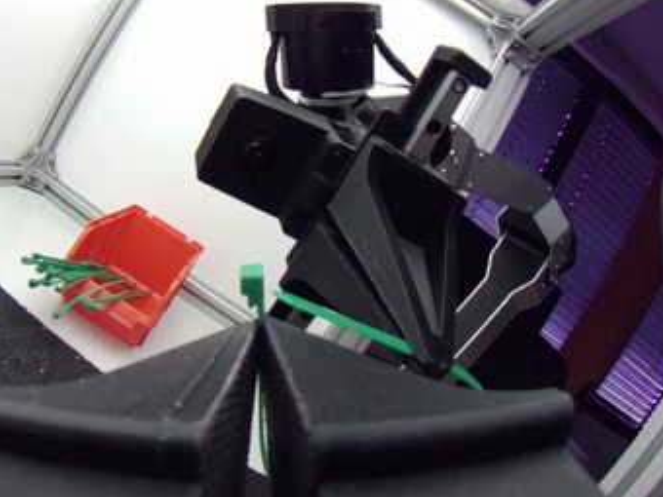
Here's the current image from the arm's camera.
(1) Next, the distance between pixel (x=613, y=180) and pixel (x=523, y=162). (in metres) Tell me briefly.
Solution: Just about 0.68 m.
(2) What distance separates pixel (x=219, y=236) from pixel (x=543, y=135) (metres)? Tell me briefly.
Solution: I'd say 2.28 m.
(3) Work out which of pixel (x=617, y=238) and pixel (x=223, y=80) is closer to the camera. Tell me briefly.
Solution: pixel (x=223, y=80)
